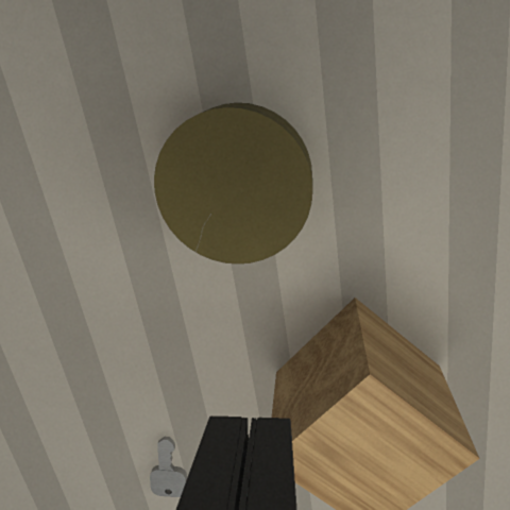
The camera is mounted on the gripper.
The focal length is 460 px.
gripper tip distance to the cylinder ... 88 millimeters
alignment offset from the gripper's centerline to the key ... left 59 millimeters, down 119 millimeters
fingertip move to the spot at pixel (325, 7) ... right 19 millimeters, up 101 millimeters, forward 98 millimeters
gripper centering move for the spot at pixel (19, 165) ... left 103 millimeters, up 44 millimeters
